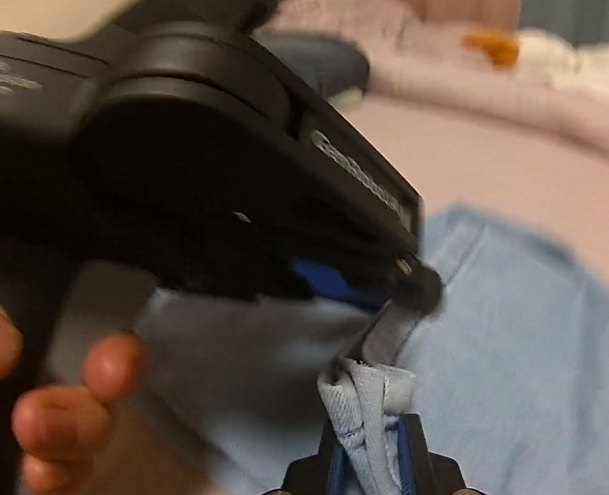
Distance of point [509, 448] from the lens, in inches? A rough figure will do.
Roughly 4 in from the viewpoint.
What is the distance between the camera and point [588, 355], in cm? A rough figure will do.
It's 12 cm away.
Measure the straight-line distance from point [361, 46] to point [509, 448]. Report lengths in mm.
Roughly 717 mm.
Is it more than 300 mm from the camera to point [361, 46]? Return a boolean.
True
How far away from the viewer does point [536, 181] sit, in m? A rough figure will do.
Close to 0.33 m.
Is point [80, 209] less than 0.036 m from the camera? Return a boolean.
False
